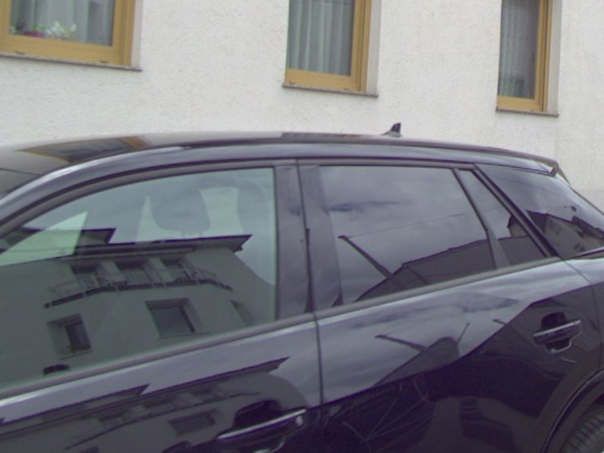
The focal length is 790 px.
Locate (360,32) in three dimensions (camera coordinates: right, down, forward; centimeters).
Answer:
(47, -152, 630)

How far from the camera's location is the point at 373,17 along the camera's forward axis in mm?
6252

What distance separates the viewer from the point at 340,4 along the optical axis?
6.38 meters

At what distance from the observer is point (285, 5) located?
570cm

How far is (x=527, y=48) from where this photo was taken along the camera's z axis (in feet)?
24.8

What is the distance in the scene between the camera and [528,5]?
7.44m

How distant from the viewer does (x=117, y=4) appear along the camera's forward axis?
17.0ft

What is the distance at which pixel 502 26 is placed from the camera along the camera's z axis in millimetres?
7379

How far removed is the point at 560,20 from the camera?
7352 mm

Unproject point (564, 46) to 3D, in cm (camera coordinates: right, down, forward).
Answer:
(258, -170, 739)

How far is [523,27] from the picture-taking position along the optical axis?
24.6 feet
